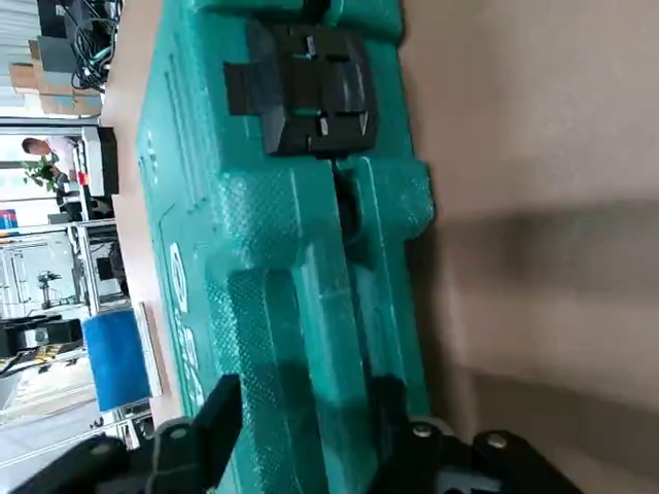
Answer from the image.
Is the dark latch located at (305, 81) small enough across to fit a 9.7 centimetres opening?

Yes

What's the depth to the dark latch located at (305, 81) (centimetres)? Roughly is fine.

14 centimetres

